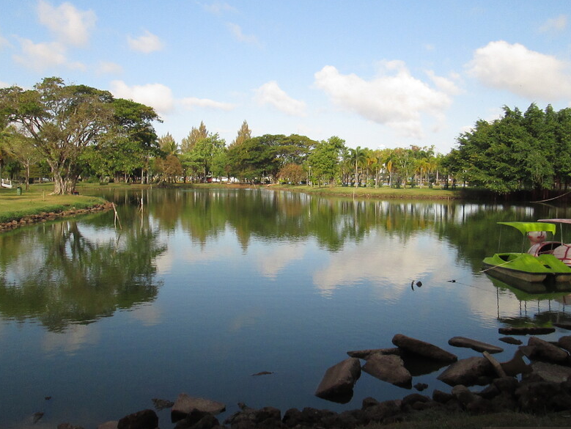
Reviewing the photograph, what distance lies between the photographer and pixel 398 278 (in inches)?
802

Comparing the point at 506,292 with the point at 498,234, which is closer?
the point at 506,292

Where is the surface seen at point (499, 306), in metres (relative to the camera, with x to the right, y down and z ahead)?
(7.50, 3.23, 16.34)

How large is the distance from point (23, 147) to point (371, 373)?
64953mm

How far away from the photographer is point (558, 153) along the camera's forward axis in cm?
6626

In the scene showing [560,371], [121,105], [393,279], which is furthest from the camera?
[121,105]

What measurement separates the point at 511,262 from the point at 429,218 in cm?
2625

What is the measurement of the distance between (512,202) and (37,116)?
67753mm

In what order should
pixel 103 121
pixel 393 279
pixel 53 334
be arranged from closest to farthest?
pixel 53 334 < pixel 393 279 < pixel 103 121

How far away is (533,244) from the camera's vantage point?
23.1 m

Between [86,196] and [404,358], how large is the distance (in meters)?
54.5

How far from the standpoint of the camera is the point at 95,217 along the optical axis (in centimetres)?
4349

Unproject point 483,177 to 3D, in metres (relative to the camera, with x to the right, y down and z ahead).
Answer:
(29.65, -5.61, 69.45)

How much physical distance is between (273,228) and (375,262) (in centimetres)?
1405

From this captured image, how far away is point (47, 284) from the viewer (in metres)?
18.2

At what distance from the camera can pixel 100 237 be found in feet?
101

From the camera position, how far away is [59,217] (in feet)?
138

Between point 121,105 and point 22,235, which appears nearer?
point 22,235

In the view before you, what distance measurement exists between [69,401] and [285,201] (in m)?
62.3

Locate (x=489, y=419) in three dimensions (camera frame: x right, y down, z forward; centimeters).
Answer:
(292, 294, 670)

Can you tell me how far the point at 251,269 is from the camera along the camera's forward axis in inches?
856

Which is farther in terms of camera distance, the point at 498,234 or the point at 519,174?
the point at 519,174

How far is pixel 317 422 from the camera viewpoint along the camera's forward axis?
7790 mm
